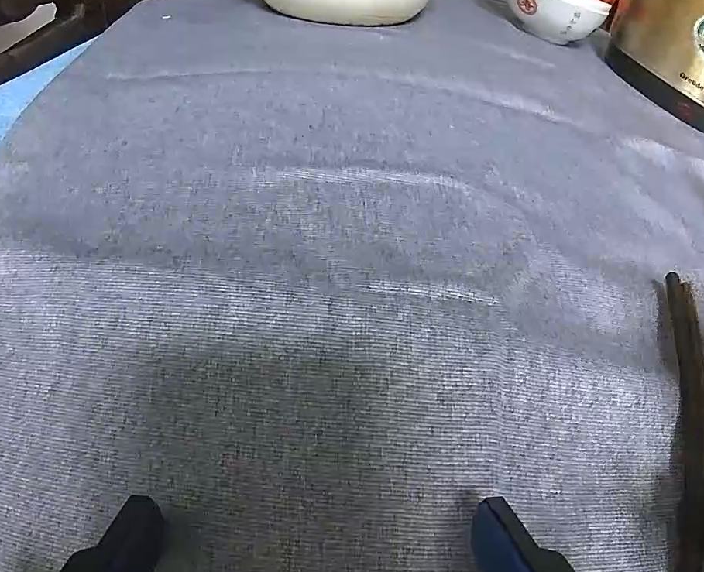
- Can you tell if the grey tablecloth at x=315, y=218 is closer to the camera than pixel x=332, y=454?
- no
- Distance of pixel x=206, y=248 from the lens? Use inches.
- Maybe 6.5 in.
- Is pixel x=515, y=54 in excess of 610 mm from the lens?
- no
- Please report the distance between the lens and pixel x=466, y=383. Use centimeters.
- That's 14.1 cm.
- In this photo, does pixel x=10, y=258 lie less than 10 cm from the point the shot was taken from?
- no
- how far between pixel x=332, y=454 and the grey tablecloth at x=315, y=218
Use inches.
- Looks like 3.7 in.
